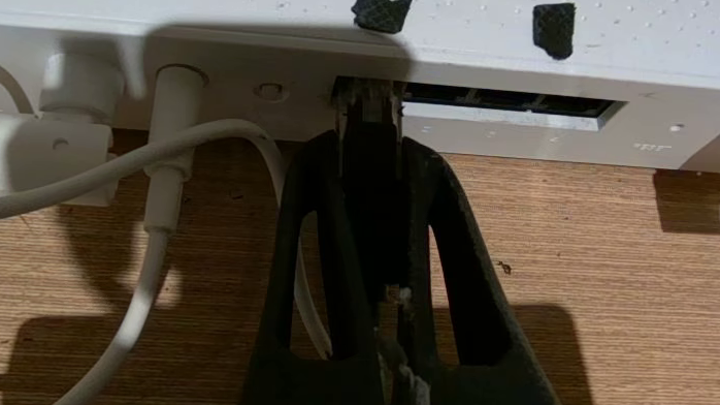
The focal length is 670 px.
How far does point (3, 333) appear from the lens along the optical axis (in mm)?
116

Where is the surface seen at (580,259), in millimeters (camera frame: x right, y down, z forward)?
(46, 12, 146)

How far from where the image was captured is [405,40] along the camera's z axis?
11.3 centimetres

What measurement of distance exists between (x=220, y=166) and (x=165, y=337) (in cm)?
3.6

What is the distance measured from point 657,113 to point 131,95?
0.098 metres

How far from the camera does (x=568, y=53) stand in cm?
11.7

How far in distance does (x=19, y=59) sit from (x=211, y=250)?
49 mm

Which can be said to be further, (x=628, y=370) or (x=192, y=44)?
(x=628, y=370)

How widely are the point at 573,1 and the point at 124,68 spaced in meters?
0.081

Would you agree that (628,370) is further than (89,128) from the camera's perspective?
Yes

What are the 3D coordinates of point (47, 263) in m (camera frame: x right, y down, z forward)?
(-0.059, 0.012, 0.122)

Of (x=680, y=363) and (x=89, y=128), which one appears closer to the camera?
(x=89, y=128)

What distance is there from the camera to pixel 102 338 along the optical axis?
11.9 centimetres

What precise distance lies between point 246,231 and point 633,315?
0.082 metres

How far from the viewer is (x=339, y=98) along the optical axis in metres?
0.118

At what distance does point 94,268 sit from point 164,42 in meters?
0.046

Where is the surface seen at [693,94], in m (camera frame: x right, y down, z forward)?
(0.060, -0.019, 0.124)

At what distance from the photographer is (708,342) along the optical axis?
14.5 centimetres

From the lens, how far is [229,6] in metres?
0.109

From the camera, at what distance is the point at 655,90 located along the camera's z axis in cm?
12.3

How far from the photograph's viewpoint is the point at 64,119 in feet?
0.352
